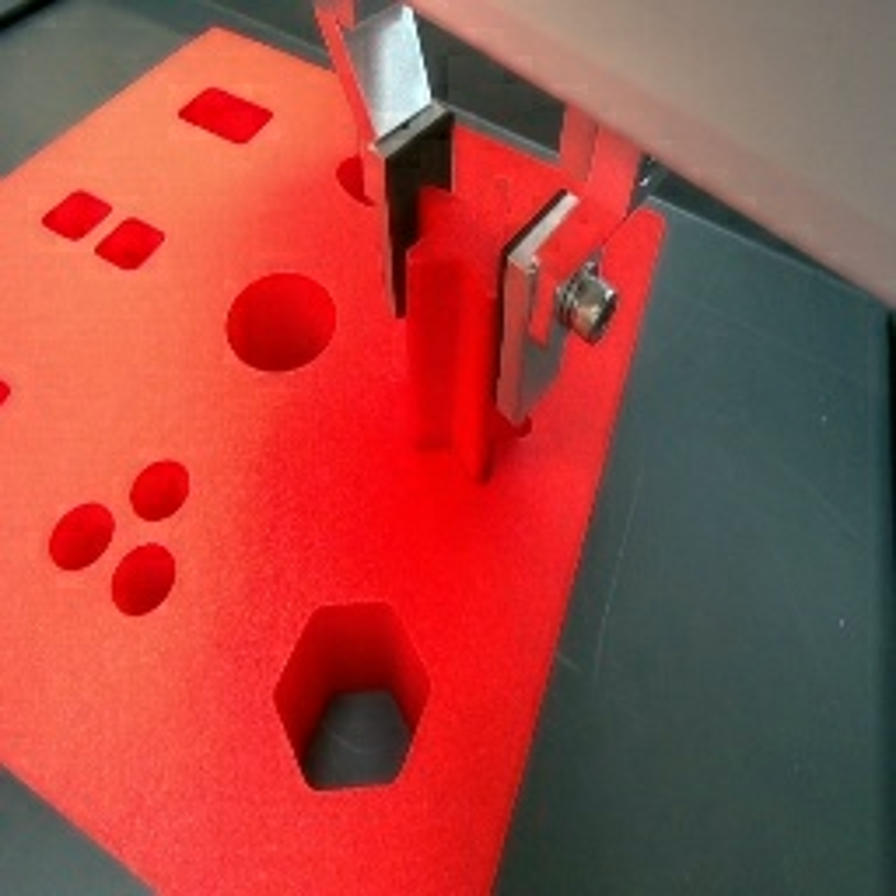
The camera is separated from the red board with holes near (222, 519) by 5.9 inches.
